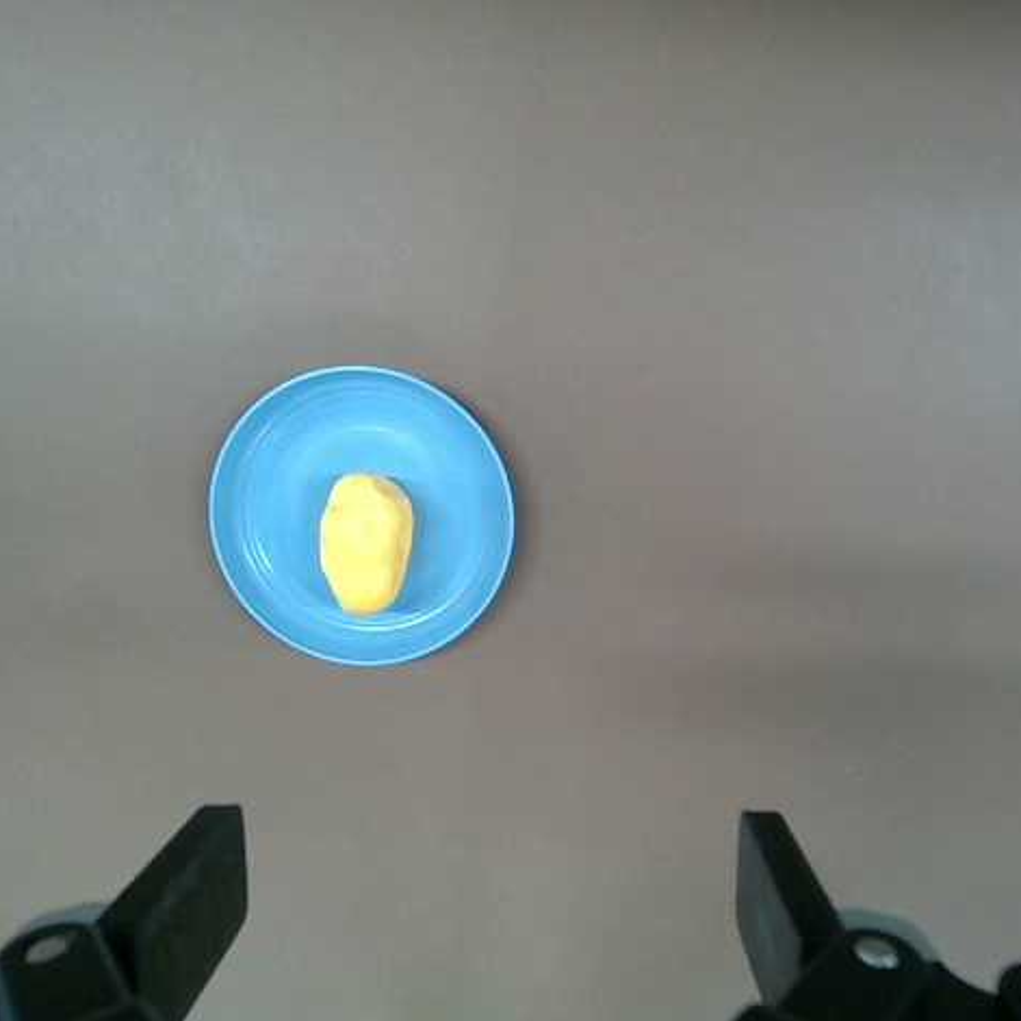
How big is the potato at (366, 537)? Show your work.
Real span ≈ 8.8 cm
Endpoints: (366, 473), (366, 614)
Span in pixels = 614 − 473 = 141 px
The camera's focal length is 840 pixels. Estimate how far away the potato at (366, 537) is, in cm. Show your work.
Distance from the camera = focal length × real span / span in pixels = 840 × 8.8 / 141 = 52.4 cm
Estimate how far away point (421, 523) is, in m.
0.564
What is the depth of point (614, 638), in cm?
58.1
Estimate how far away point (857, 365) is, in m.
0.546
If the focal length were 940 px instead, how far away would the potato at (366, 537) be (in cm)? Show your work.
Distance from the camera = focal length × real span / span in pixels = 940 × 8.8 / 141 = 58.7 cm
